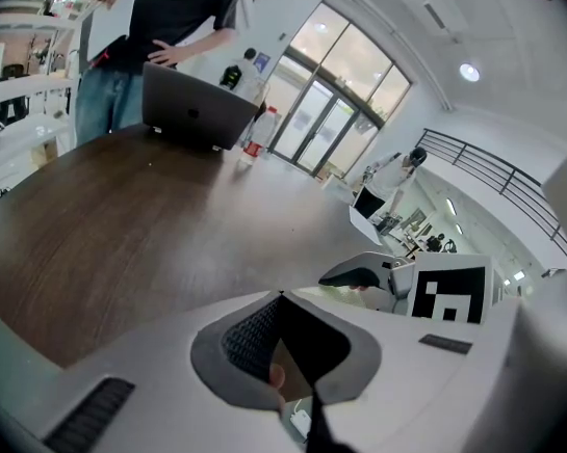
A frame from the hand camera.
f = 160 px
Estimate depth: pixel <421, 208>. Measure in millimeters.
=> 4793
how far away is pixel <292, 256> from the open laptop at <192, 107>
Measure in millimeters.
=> 449
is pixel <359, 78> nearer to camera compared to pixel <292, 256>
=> no
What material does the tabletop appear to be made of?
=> Brown wood or wood veneer
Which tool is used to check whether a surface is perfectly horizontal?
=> A spirit level
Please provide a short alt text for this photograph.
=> A tilted wide-angle view from a gripper facing a table in a bright room with people nearby.
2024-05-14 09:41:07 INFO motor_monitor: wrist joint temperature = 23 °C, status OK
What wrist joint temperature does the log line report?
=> The log line reports a wrist joint temperature of 23 °C.
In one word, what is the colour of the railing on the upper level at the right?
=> Black
